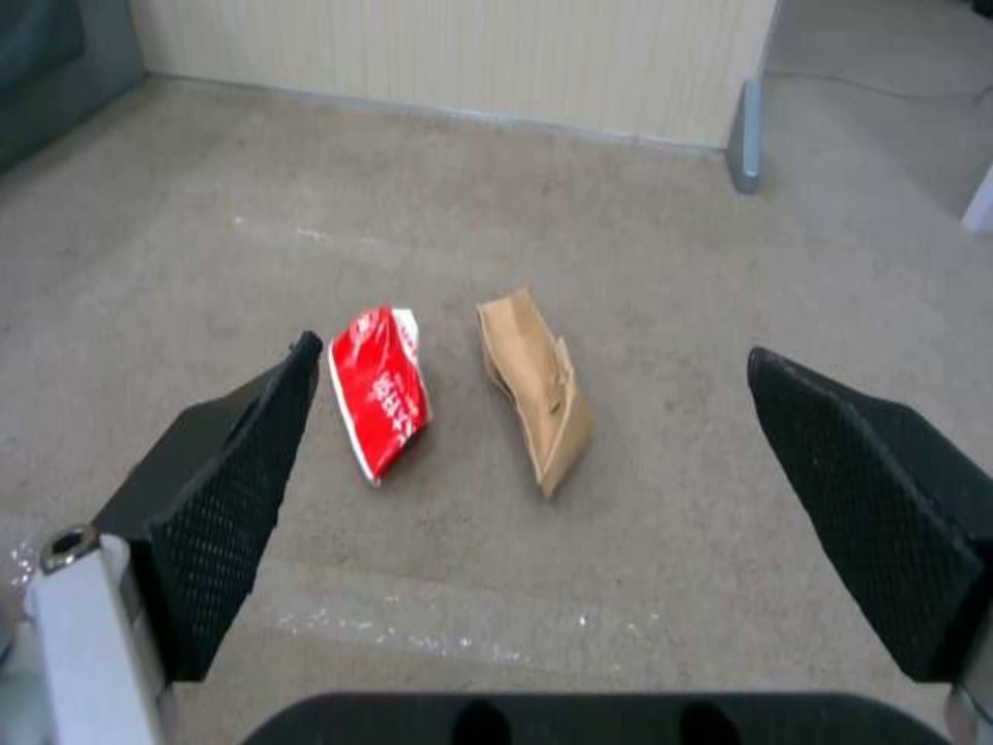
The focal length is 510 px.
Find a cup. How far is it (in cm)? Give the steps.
Position in the image: (379, 390)
Edge pixels: (367, 309), (391, 465)
Size in the image = √((391 - 367)² + (465 - 309)²) = 158 px
True size ≈ 15.3 cm
Distance = focal length × true size / size in the image = 510 × 15.3 / 158 = 49.4 cm
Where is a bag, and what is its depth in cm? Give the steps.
Position in the image: (533, 388)
Edge pixels: (501, 297), (573, 465)
Size in the image = √((573 - 501)² + (465 - 297)²) = 183 px
True size ≈ 18.6 cm
Distance = focal length × true size / size in the image = 510 × 18.6 / 183 = 51.8 cm
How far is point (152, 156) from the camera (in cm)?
85.5
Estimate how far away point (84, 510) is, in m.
0.444
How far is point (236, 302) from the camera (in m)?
0.632
